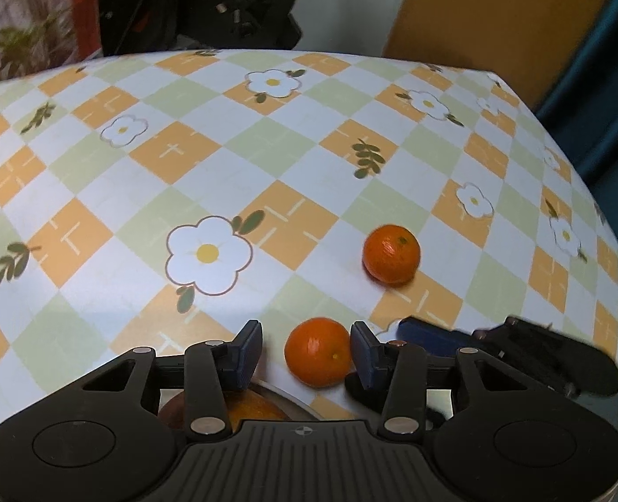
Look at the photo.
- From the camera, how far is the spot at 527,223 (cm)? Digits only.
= 28.1
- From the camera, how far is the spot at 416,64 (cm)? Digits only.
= 41.0
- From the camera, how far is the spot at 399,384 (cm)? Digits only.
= 7.8
